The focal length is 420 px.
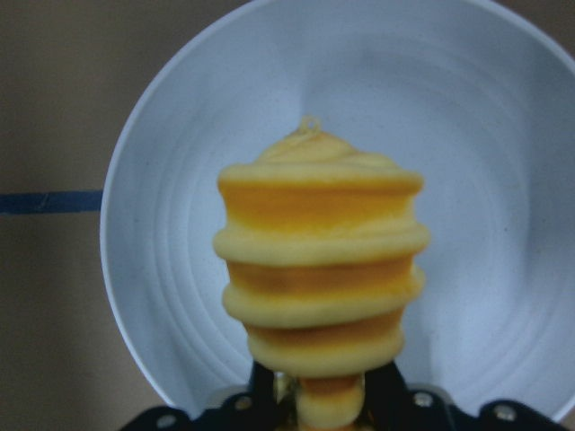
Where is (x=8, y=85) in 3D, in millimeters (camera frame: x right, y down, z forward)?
(-128, -59, 189)

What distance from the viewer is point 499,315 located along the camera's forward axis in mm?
182

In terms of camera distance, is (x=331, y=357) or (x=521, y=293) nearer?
(x=331, y=357)

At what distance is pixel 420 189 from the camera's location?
0.167 m

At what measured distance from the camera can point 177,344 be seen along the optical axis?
0.610 feet

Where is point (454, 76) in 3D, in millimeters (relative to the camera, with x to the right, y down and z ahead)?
(65, -55, 164)

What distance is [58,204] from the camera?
0.651 feet

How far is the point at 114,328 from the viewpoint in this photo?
20.9cm

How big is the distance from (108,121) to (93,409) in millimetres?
150

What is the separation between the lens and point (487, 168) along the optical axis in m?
0.170

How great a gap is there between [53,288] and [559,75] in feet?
0.768

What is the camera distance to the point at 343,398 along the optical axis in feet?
0.385

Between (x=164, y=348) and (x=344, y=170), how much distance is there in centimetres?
12.2

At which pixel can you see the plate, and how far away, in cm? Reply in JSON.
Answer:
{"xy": [503, 179], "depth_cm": 16.9}

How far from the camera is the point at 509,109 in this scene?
162 mm

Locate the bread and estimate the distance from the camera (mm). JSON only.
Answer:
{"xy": [319, 269], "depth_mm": 109}

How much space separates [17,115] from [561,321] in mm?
254

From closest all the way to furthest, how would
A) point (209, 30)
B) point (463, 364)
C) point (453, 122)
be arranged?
point (209, 30) < point (453, 122) < point (463, 364)

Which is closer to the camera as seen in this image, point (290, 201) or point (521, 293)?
point (290, 201)
